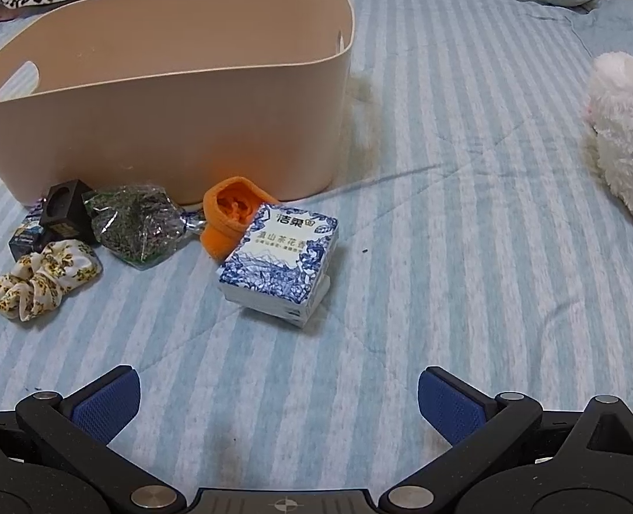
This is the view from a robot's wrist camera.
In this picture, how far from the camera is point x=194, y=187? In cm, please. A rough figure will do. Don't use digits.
Twenty-nine centimetres.
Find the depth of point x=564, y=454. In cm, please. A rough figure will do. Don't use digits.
Six centimetres.
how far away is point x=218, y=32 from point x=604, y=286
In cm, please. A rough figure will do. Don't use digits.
Thirty-nine centimetres.
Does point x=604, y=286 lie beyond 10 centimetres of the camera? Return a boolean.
True
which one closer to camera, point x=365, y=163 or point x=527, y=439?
Point x=527, y=439.
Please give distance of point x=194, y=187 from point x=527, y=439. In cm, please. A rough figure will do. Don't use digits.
Twenty-six centimetres.
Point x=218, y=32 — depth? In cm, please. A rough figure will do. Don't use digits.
Thirty-eight centimetres.
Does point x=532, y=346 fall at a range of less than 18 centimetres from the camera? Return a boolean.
False
